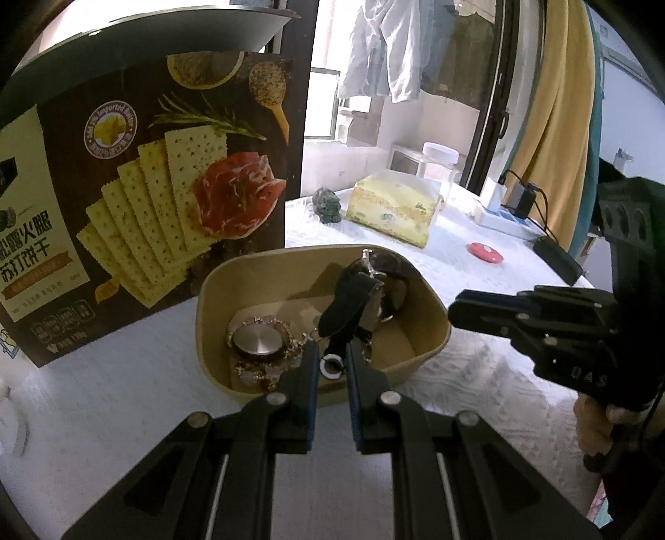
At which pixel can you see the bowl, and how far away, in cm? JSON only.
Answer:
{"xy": [432, 328], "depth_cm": 17.5}

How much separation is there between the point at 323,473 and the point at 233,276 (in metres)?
0.155

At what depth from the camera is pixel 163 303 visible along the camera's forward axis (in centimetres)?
20.1

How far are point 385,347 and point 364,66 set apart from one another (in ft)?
5.026

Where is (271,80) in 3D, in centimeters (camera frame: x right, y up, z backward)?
(-4.3, 15.3, -14.5)

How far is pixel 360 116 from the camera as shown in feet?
5.757

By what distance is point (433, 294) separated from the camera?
17.9 centimetres

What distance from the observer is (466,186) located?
0.880 metres

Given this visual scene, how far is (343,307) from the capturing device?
0.469 feet

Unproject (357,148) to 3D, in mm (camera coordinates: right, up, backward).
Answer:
(244, 1166, -1982)

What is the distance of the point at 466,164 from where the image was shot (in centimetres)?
86.4

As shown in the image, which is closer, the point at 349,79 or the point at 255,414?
the point at 255,414

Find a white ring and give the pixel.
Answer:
(331, 366)

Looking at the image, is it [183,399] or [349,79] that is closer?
[183,399]

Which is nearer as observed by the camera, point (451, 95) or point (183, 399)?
point (183, 399)

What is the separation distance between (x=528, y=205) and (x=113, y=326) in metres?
0.663

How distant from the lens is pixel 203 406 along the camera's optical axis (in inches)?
5.89

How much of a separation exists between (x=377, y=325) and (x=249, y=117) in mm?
197

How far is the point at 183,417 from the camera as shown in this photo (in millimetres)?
140
